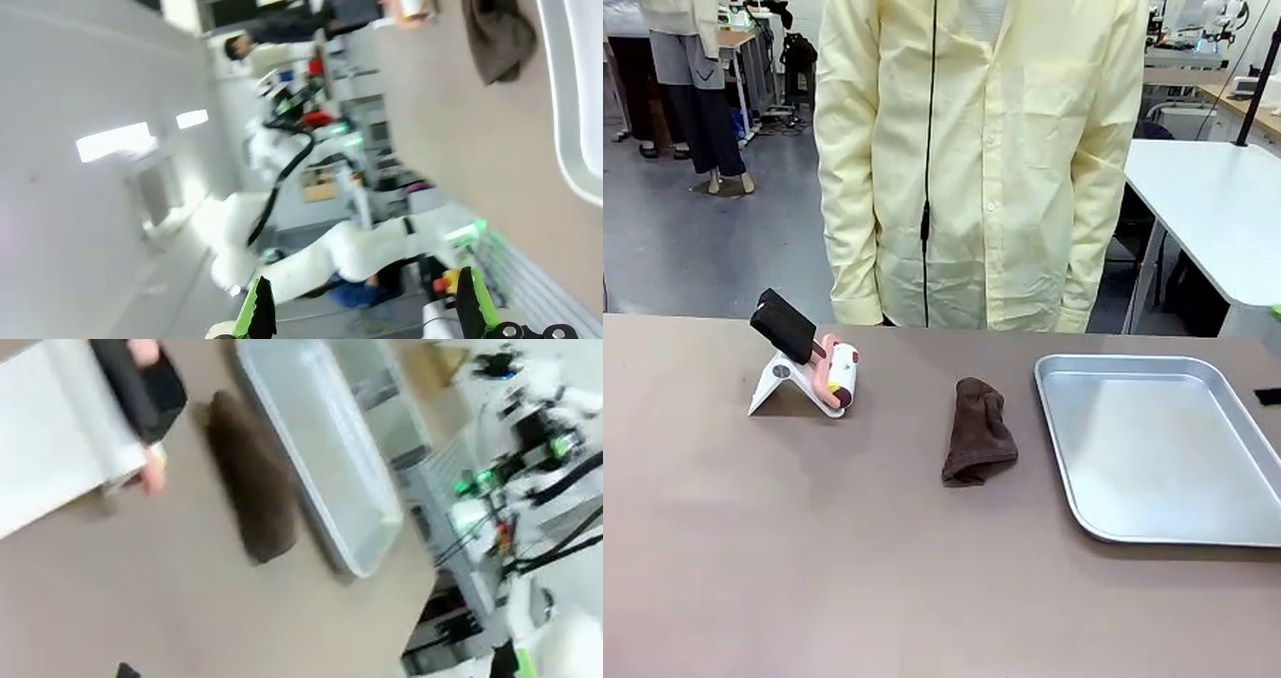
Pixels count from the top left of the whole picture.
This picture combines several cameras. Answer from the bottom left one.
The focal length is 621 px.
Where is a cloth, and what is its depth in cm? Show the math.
Position in the image: (248, 486)
Endpoints: (223, 391), (282, 553)
Size in pixels = sqrt((282 - 223)^2 + (553 - 391)^2) = 172 px
Actual size: about 18.1 cm
Depth = focal length * actual size / size in pixels = 621 * 18.1 / 172 = 65.3 cm
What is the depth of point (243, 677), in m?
0.54
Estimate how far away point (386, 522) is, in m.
1.00
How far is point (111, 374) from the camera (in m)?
0.36
